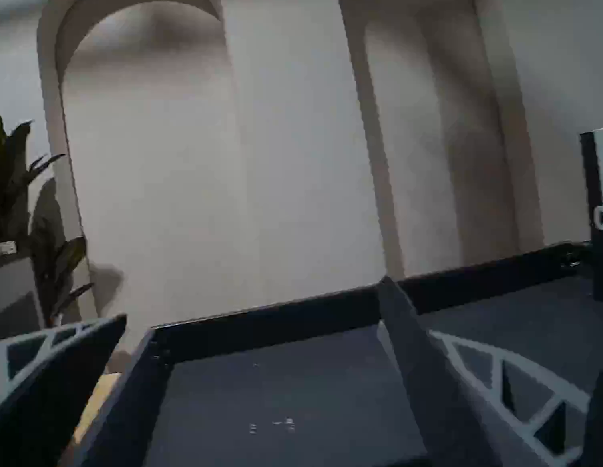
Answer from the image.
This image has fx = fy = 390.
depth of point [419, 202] 190.5 cm
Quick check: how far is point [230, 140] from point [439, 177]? 101.1 cm
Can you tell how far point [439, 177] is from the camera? 191.6 cm
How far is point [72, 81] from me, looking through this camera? 158.1 cm
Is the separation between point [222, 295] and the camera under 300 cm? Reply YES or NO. YES
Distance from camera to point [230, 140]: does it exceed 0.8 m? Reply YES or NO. YES
